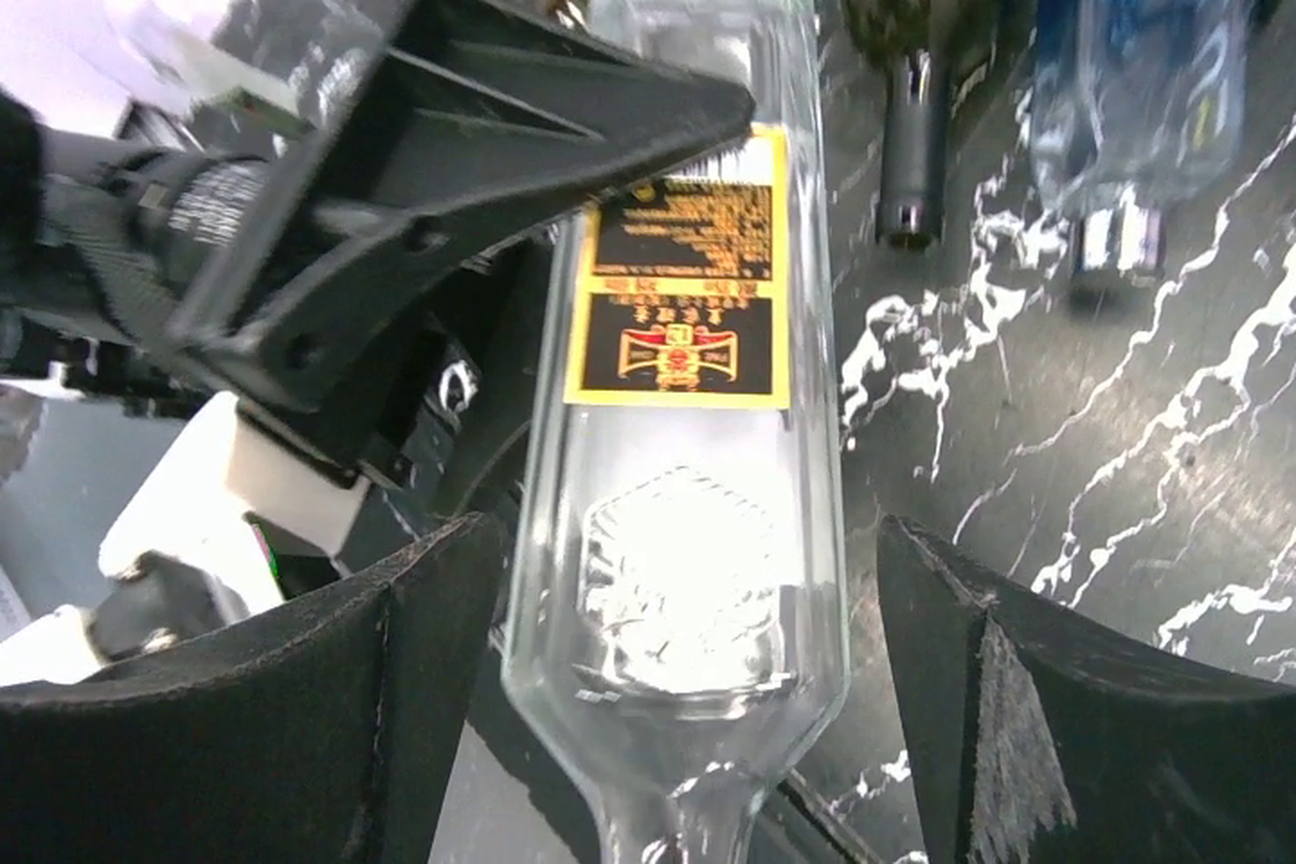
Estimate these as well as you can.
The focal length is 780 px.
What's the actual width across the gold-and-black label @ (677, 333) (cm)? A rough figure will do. 4 cm
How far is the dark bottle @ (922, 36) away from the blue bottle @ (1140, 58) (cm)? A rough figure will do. 9 cm
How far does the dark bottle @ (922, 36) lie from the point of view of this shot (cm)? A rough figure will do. 33 cm
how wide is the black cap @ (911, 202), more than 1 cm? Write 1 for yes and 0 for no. 1
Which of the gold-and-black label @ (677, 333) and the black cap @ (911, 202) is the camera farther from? the black cap
